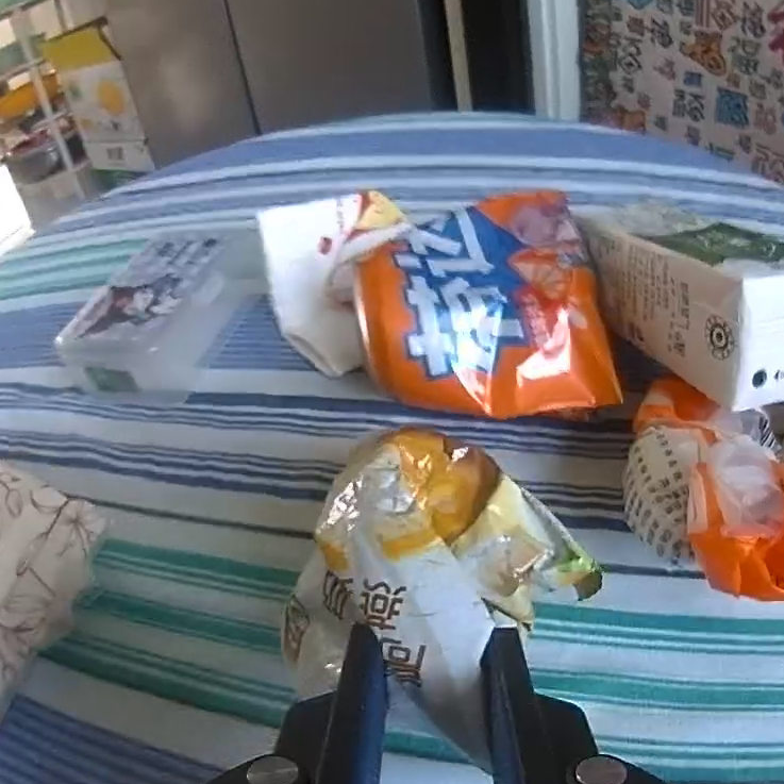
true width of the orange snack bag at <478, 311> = 0.074 m.
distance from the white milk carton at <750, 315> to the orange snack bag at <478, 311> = 0.081 m.
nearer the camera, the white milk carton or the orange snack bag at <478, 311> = The white milk carton.
